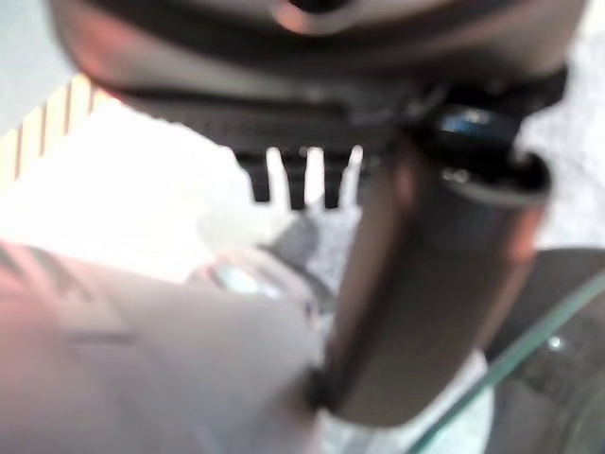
camera depth of the spot at x=74, y=358 (mm):
67
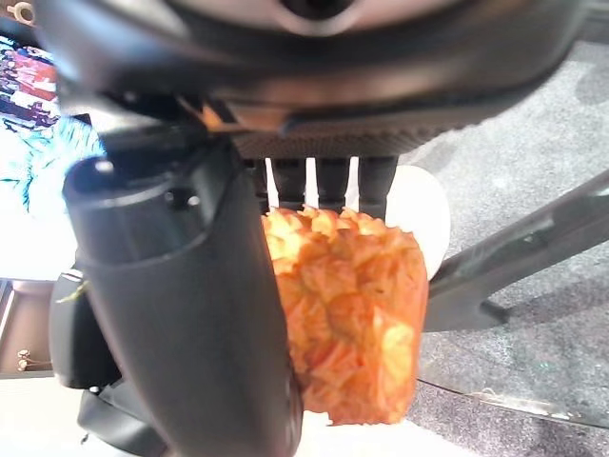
camera depth of the spot at x=207, y=140 (mm):
53
